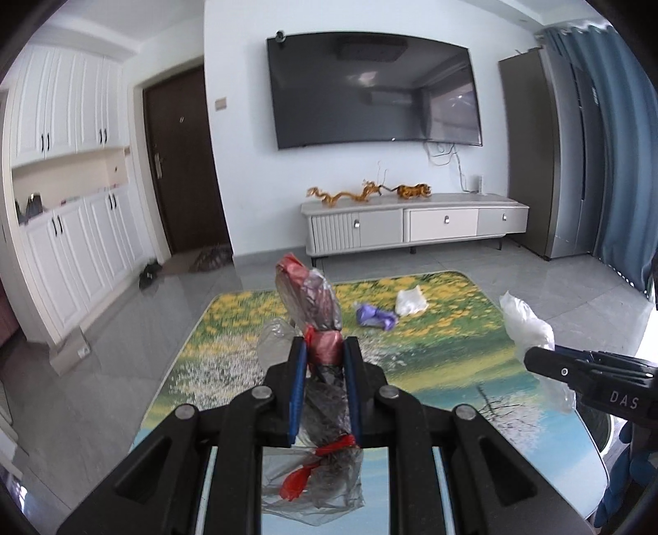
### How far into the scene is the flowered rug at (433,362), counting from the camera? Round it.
That's 32cm.

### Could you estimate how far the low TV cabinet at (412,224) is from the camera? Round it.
About 158cm.

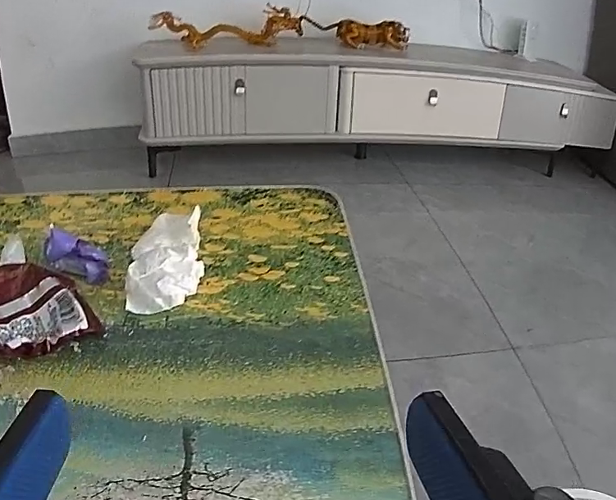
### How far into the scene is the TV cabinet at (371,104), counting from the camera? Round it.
That's 159cm.

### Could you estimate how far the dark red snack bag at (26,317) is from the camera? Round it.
About 33cm.

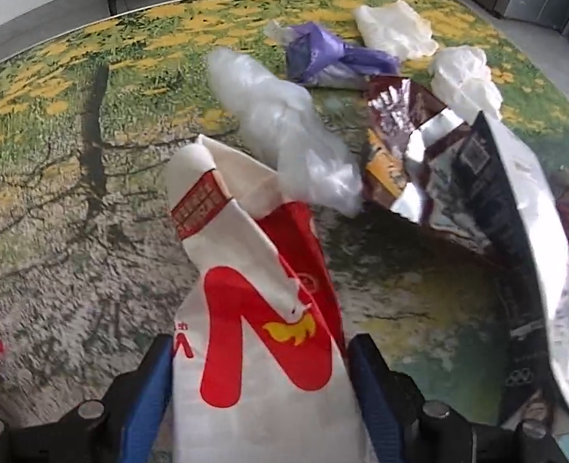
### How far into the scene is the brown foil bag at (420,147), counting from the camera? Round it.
That's 14cm.

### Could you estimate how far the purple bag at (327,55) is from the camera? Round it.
About 17cm.

